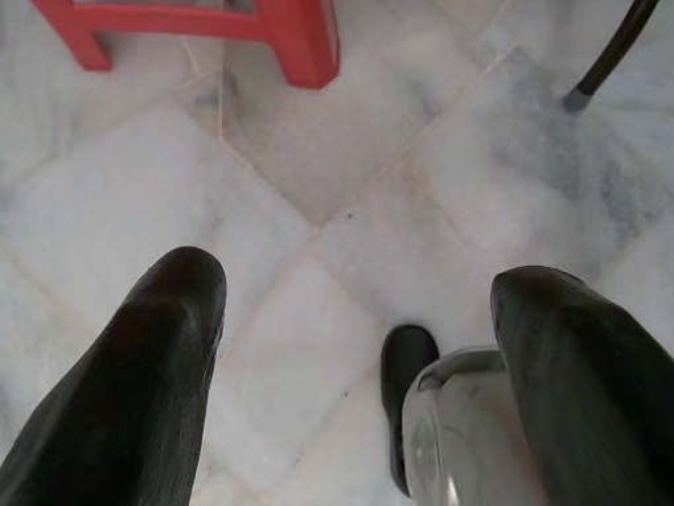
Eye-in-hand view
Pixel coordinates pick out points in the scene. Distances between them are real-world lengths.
the spot at 7,132 to the spot at 546,206 straight line - 69.0 centimeters
the spot at 513,315 to the spot at 662,112 straight line - 69.4 centimeters
the spot at 303,411 depth value - 63.7 centimeters
